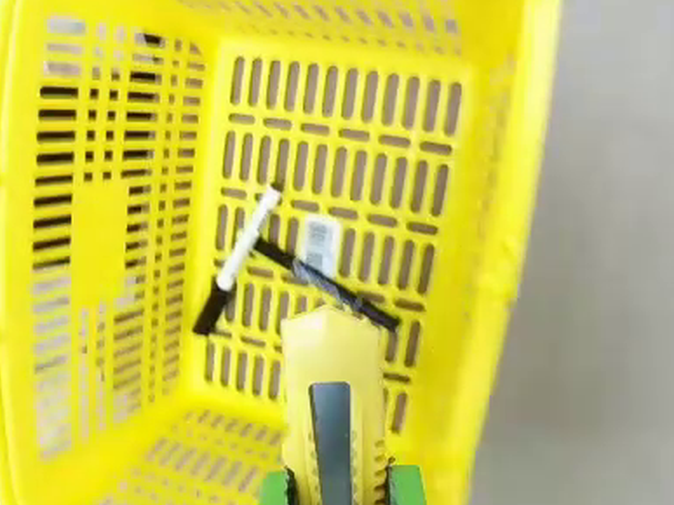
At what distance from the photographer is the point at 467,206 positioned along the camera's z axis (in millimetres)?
402

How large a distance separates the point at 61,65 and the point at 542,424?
0.386 m

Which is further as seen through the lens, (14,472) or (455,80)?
(455,80)

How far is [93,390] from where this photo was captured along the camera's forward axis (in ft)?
1.245

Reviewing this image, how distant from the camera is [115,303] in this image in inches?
15.25

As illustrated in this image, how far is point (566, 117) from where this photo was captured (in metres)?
0.384

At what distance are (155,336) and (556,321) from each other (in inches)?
11.01

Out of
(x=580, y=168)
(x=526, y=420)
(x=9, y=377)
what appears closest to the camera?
(x=9, y=377)

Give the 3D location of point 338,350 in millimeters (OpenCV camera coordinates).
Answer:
(0, 20, 129)

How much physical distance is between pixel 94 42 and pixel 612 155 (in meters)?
0.320

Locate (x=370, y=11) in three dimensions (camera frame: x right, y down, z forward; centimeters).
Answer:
(1.8, -12.8, 31.8)

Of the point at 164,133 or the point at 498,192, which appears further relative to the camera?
the point at 164,133

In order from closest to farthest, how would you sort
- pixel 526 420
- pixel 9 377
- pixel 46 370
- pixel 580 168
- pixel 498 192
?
pixel 498 192 < pixel 9 377 < pixel 46 370 < pixel 580 168 < pixel 526 420

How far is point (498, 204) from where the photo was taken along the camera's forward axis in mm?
227

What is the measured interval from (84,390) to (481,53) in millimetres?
317

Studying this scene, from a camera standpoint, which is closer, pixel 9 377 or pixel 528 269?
pixel 9 377

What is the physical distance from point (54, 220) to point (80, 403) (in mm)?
121

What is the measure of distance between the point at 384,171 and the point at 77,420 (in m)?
0.259

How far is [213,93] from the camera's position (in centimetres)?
43.7

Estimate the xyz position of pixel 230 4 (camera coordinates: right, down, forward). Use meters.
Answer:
(-0.060, -0.145, 0.344)

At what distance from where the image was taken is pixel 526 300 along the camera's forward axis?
0.410m

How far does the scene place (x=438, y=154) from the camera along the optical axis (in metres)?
0.405

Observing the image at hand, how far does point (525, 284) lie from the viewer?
1.342 feet
